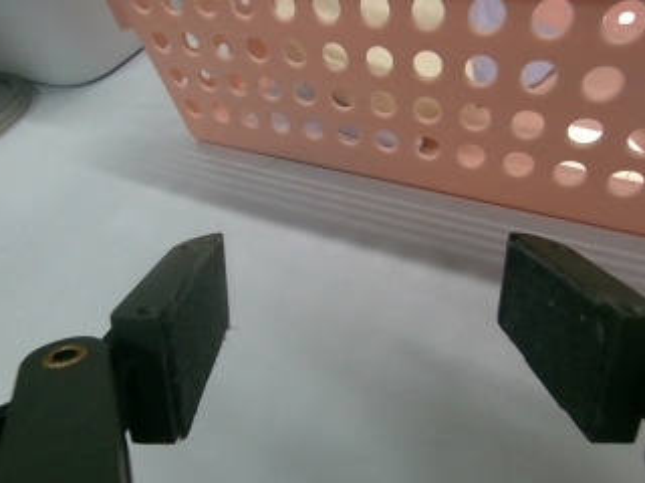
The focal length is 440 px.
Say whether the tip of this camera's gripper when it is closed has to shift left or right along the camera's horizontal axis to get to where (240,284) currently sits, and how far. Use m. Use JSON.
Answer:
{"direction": "left", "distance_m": 0.039}

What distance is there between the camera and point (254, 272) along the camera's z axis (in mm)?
157

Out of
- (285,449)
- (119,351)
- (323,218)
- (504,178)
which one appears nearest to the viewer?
(119,351)

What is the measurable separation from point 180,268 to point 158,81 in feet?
0.71

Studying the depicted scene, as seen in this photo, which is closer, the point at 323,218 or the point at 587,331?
the point at 587,331

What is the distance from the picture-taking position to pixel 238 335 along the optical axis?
0.465ft

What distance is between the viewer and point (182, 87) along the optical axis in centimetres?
18.4

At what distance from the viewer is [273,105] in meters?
0.17

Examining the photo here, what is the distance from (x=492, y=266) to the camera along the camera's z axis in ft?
0.46

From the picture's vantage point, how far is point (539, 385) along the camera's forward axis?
0.12 m

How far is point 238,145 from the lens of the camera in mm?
198

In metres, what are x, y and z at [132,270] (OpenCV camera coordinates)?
(-0.072, 0.011, 0.167)

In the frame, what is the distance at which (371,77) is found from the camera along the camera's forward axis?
136mm

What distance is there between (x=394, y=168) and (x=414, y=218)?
2.1 centimetres

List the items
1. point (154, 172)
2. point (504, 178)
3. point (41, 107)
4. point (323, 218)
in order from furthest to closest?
point (41, 107)
point (154, 172)
point (323, 218)
point (504, 178)

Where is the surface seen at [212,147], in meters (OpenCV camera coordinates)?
(-0.052, -0.044, 0.208)

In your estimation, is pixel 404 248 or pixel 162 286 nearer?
pixel 162 286

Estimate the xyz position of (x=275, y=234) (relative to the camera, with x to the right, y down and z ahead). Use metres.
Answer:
(-0.018, -0.003, 0.167)

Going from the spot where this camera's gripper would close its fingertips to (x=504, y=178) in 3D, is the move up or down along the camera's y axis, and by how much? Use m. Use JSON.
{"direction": "up", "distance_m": 0.027}

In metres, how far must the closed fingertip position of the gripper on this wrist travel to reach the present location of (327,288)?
0.04

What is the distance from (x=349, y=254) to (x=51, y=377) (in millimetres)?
106

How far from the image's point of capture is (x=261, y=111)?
0.567 ft

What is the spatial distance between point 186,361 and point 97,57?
25.6 cm

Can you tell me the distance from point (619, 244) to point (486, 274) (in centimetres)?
4.3

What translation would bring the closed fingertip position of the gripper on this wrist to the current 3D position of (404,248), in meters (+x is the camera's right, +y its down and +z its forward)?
(0.018, -0.004, 0.040)

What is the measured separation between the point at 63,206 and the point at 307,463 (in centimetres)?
16.0

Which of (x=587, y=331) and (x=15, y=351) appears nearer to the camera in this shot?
(x=587, y=331)
